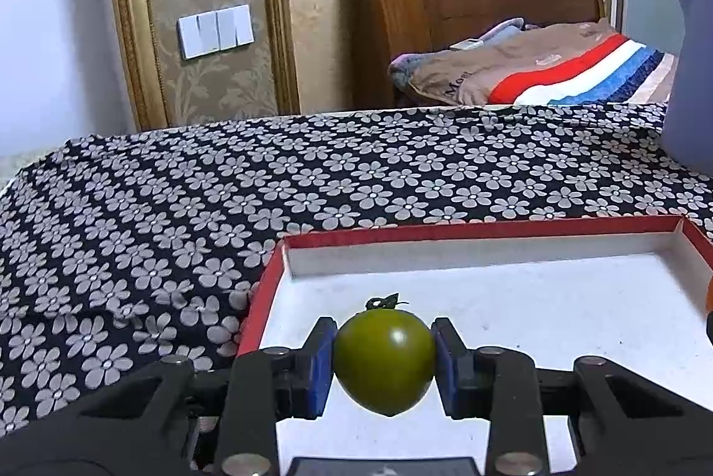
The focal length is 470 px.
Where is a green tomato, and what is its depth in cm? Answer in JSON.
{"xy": [385, 360], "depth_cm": 12.9}
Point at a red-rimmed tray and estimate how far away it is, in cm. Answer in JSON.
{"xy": [692, 239], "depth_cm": 30.6}
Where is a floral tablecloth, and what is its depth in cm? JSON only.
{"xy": [139, 226], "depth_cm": 40.6}
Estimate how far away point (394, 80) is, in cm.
118.1
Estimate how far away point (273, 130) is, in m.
0.59
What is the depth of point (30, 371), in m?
0.25
